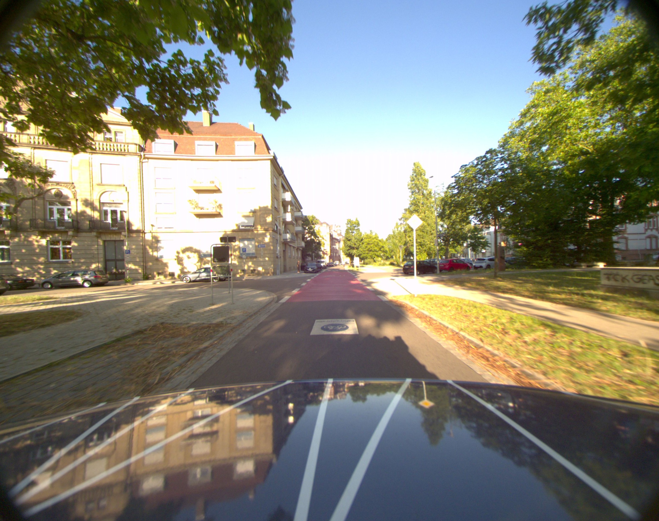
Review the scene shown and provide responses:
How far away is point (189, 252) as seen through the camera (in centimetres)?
2658

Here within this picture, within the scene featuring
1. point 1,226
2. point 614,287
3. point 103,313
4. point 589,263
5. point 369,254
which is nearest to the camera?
point 614,287

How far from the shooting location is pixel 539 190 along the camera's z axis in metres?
11.7

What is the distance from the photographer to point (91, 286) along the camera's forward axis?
67.3 ft

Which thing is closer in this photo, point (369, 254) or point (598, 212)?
point (598, 212)

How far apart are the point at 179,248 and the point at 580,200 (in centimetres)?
3845

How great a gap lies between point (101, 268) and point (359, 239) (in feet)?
116

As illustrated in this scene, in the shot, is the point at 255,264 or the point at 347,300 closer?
the point at 347,300

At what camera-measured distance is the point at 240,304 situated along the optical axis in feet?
29.7

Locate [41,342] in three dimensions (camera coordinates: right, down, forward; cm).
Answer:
(-621, 170, 497)

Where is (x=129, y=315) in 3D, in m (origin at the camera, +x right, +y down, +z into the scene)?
(-6.33, 1.66, 7.30)

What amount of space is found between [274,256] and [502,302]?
24.1 metres

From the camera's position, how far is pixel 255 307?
8631mm

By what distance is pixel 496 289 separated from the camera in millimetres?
9693

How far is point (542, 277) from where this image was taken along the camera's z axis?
11.9 metres

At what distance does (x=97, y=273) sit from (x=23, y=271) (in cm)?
867

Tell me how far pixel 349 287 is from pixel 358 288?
0.62m

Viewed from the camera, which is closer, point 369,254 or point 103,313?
point 103,313

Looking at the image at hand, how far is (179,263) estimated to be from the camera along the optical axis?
26.5 meters

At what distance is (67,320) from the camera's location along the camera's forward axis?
21.9 ft

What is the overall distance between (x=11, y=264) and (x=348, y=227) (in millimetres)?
41153

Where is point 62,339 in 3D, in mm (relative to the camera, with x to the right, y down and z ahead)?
(-5979, 1690, 5156)

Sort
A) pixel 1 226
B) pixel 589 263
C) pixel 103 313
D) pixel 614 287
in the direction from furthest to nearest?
1. pixel 1 226
2. pixel 589 263
3. pixel 103 313
4. pixel 614 287
